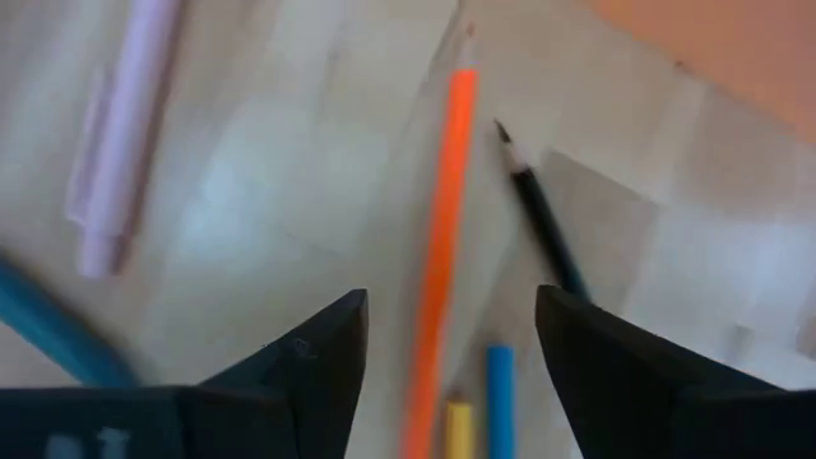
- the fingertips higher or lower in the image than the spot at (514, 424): higher
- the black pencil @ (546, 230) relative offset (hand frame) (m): right: 0.031 / up: 0.013 / forward: 0.024
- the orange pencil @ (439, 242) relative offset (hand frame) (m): left: 0.002 / up: 0.011 / forward: 0.017
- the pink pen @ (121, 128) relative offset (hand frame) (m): left: 0.083 / up: 0.045 / forward: 0.008
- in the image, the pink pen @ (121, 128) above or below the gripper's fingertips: above
